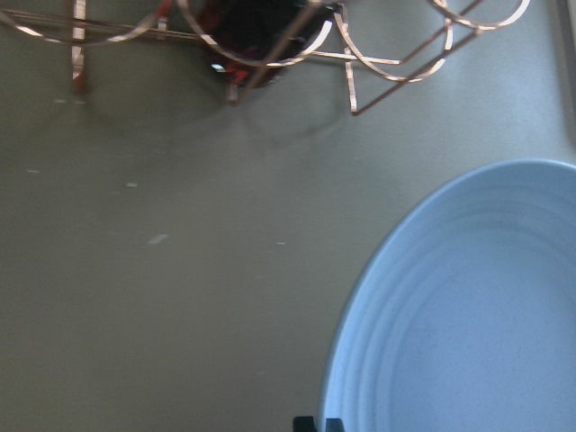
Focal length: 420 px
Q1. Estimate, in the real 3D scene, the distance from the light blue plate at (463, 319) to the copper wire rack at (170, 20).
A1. 0.225 m

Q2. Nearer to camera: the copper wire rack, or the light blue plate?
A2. The light blue plate

